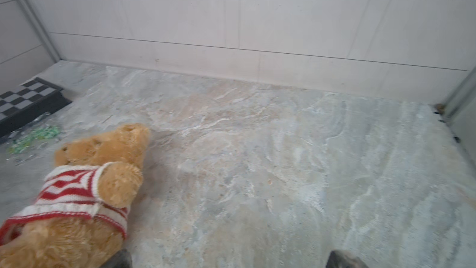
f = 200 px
Is the golden-brown teddy bear positioned to the left or right of the gripper in this frame?
(A) right
(B) left

(B) left

What's the approach-axis offset to the striped red-and-white knit sweater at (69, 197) from the fingertips?
(A) 21 centimetres
(B) 60 centimetres
(C) 35 centimetres
(D) 12 centimetres

(D) 12 centimetres

State the lateral offset of the striped red-and-white knit sweater with respect to the gripper tips.
(A) 18 centimetres right
(B) 18 centimetres left

(B) 18 centimetres left

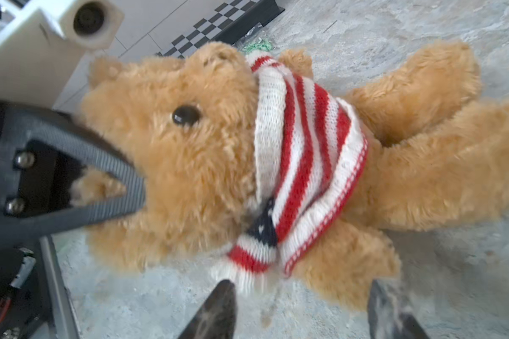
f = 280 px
What's the approach-axis offset to the red-and-white striped knit sweater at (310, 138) from the fingertips?
(A) 12 centimetres
(B) 22 centimetres
(C) 7 centimetres
(D) 4 centimetres

(C) 7 centimetres

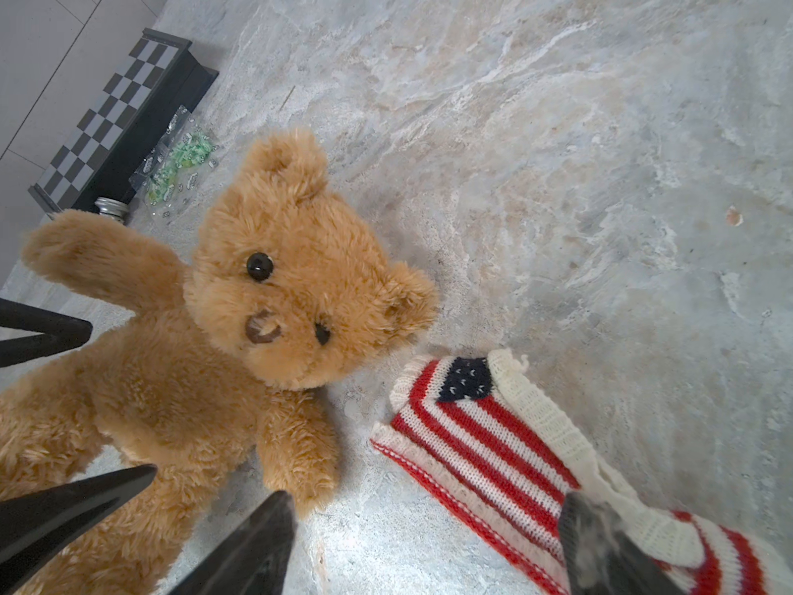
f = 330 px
What's the approach-axis offset to the fur from the fingertips?
(A) 9 centimetres
(B) 19 centimetres
(C) 4 centimetres

(A) 9 centimetres

